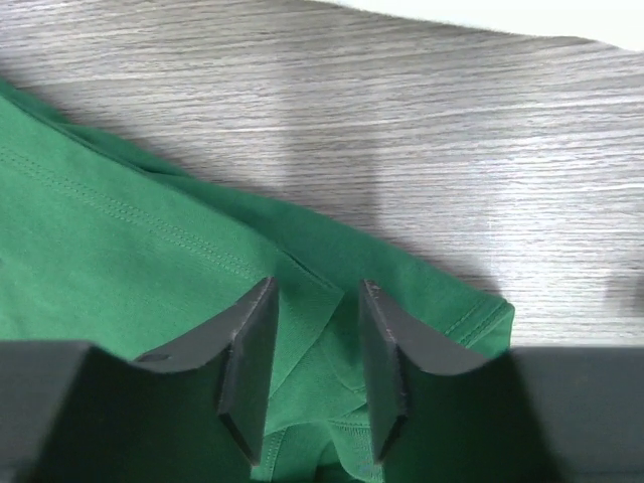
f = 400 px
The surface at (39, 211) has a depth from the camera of 16.5 cm.
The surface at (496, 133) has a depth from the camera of 15.5 cm.
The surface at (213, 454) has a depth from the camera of 7.3 cm.
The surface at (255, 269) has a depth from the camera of 15.5 cm.
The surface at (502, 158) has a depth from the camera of 15.7 cm.
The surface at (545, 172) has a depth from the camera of 15.5 cm.
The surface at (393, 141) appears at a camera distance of 16.1 cm.
